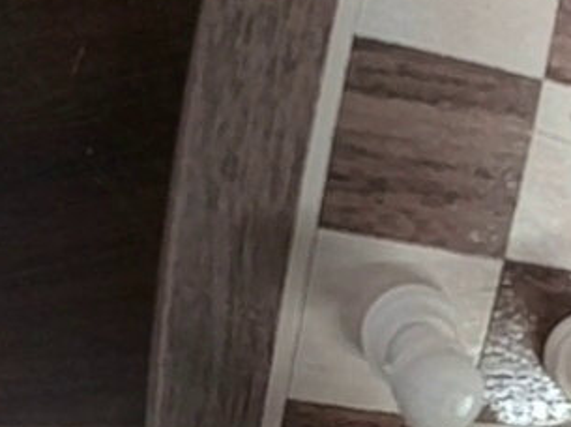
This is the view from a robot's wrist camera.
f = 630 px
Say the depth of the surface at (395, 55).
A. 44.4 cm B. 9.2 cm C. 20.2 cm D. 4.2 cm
B
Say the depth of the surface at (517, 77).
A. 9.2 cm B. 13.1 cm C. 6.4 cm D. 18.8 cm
A
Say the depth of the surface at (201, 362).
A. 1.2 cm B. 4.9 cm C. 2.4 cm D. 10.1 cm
D
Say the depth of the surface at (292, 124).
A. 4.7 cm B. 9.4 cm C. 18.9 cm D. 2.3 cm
B
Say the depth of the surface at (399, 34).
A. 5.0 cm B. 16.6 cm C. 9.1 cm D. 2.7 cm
C
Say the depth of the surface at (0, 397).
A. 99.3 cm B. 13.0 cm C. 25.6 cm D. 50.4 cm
B
